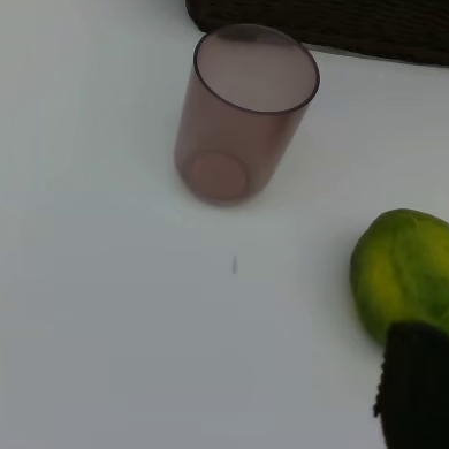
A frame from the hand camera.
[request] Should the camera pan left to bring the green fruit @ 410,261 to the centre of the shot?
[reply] No.
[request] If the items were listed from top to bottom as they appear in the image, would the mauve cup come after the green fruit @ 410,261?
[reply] No.
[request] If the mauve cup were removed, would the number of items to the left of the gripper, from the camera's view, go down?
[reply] No.
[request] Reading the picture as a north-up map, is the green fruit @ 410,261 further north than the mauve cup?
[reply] No.
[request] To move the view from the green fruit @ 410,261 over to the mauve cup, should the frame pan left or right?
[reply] Left.
